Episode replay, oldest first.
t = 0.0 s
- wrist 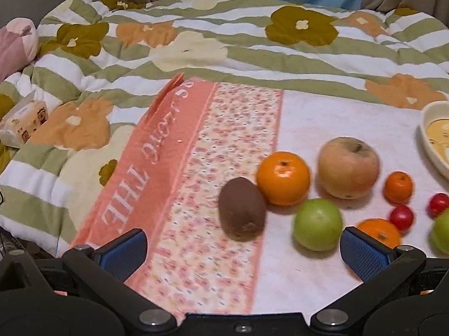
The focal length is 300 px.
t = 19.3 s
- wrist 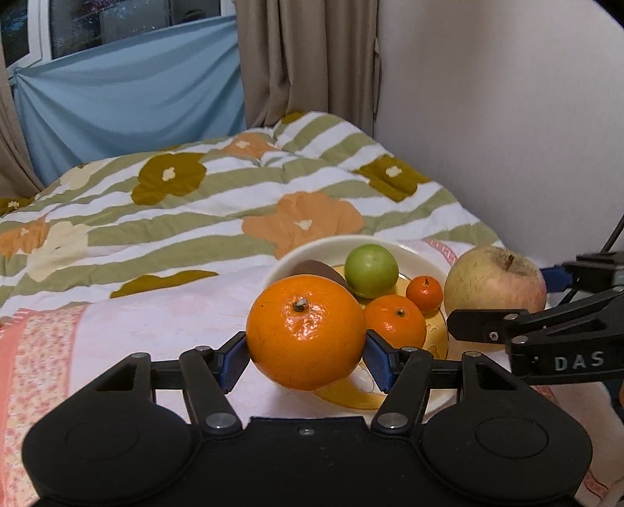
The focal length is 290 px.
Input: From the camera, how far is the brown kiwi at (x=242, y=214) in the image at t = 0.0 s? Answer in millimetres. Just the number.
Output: 290
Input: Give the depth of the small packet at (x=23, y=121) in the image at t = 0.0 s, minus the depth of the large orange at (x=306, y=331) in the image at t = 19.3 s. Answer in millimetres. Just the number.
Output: 487
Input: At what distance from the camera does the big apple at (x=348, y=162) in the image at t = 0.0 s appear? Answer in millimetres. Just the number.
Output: 296
